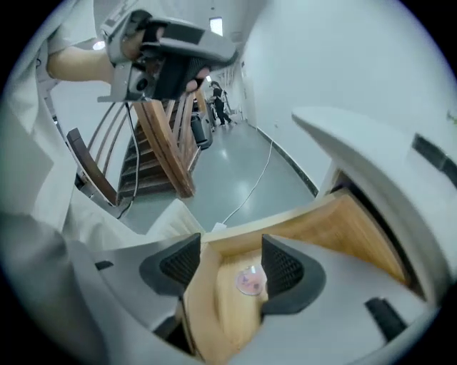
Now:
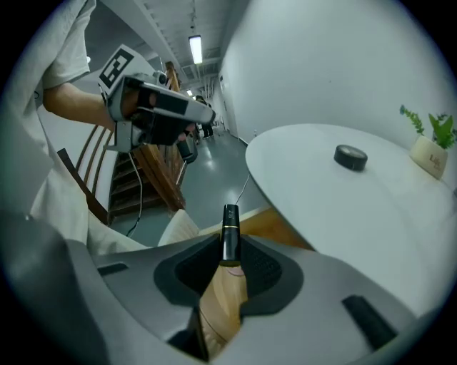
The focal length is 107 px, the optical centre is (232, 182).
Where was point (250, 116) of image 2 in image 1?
[272, 105]
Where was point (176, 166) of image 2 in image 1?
[189, 151]
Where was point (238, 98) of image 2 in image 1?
[260, 85]
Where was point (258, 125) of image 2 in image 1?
[280, 115]
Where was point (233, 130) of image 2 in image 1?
[251, 119]
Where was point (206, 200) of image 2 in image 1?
[216, 189]
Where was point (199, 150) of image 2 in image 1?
[214, 138]
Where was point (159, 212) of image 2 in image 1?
[166, 196]
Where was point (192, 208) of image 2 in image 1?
[201, 196]
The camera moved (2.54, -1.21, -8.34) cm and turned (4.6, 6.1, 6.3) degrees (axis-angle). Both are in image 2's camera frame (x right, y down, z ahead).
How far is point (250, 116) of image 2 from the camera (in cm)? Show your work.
Match in image 1: (272, 105)
Lens distortion: too large to triangulate
Estimated depth ≈ 160.2 cm
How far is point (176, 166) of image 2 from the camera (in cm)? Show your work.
Match in image 1: (189, 151)
Lens distortion: small
With the camera's turn undone = (189, 151) rotated by (-4.6, -6.1, -6.3) degrees = (173, 164)
Shift in x = 173 − 176 = -3 px, too small to triangulate
Estimated depth ≈ 159.3 cm
